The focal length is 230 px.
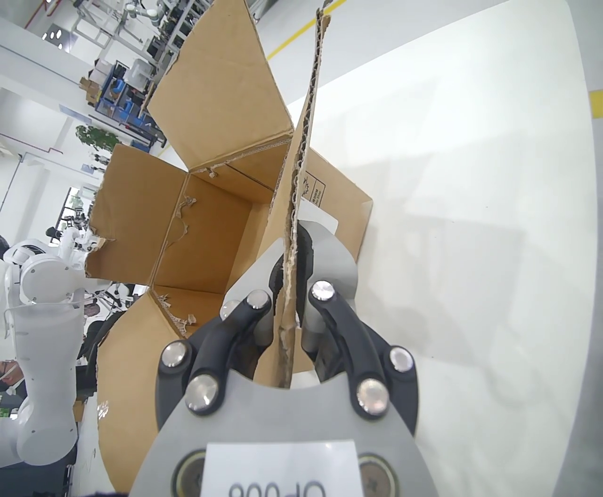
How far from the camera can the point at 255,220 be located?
500mm

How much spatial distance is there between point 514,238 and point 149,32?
6.615 meters

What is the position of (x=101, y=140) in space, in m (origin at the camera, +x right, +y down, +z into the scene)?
(-4.670, -2.389, 5.217)

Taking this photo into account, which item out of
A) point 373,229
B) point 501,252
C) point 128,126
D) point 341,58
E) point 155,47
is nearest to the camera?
point 501,252

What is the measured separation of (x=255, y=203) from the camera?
51.4 centimetres

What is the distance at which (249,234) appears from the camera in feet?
1.650

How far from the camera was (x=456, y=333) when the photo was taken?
207 millimetres

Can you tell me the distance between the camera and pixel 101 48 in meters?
4.275

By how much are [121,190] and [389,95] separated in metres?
0.455

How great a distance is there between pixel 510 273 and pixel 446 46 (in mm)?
311

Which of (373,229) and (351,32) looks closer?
(373,229)

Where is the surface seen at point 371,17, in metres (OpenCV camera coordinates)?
(0.504, -1.435, 1.364)

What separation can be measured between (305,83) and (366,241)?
1.809m

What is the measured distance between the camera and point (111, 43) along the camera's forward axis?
14.060 ft

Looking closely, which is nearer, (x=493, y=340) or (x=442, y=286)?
(x=493, y=340)

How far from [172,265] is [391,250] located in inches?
15.23

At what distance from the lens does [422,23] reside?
1076mm

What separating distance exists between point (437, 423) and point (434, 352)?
63mm

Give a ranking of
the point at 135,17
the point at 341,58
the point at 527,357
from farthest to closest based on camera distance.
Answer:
the point at 135,17
the point at 341,58
the point at 527,357

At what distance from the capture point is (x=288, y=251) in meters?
0.113

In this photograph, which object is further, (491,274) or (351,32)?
(351,32)

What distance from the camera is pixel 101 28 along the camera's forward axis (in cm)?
384.9

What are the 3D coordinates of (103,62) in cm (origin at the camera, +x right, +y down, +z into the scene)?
(-412.6, -383.0, 450.0)
